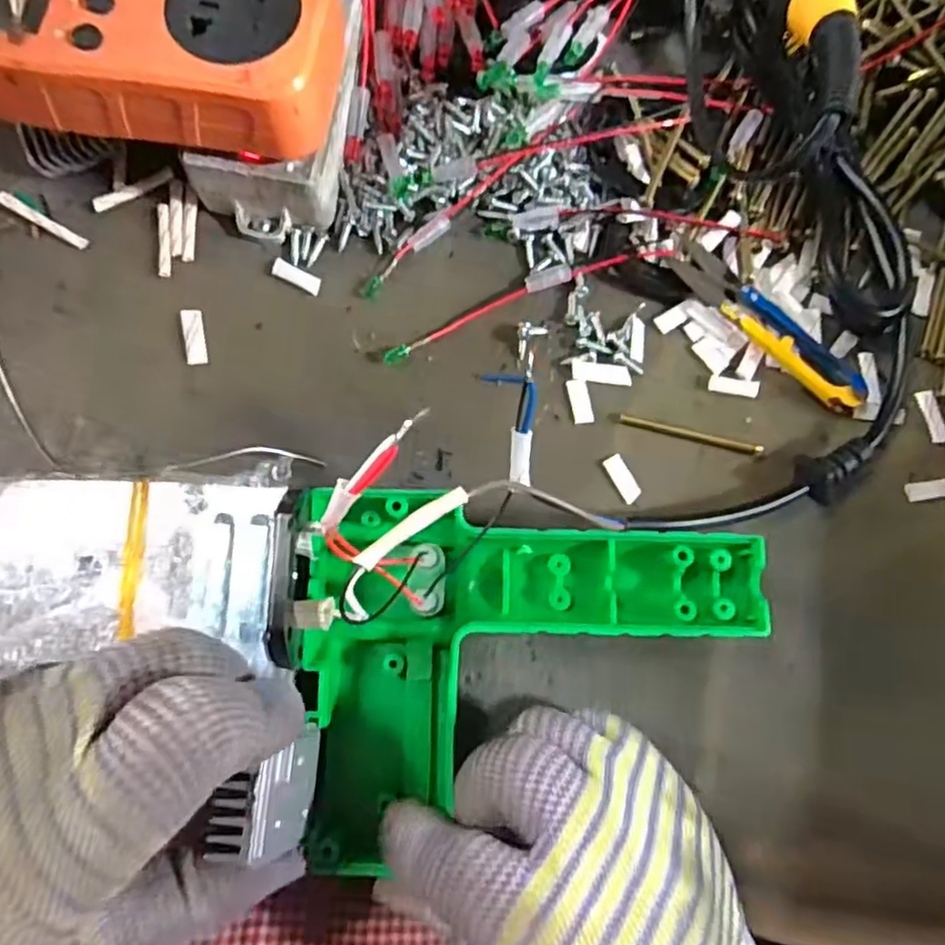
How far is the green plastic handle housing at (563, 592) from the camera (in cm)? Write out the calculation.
Endpoints: (299, 633), (770, 633)
True span ≈ 16.0 cm
Span in pixels = 770 − 299 = 471 px
Focal length ≈ 670 px
Depth = focal length × true span / span in pixels = 670 × 16.0 / 471 = 22.8 cm
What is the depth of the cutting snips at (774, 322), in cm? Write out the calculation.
Endpoints: (680, 256), (861, 406)
True span ≈ 9.6 cm
Span in pixels = √((861 − 680)² + (406 − 256)²) = 235 px
Depth = focal length × true span / span in pixels = 670 × 9.6 / 235 = 27.4 cm
